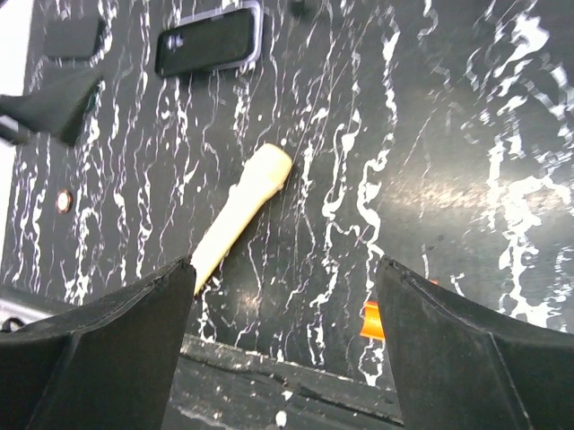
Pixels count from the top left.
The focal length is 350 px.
does the gripper need to shift left to line up with the phone located at x=213, y=39
True or false? True
What's the sideways correction so the jaws line up with the cream handle (mm)? 22 mm left or so.
What's the z-distance of the cream handle from the camera (mm)? Looks like 380 mm.
How far ahead of the fingertips, in the direction they point, is the phone located at x=213, y=39 (mm)? Estimated 405 mm.
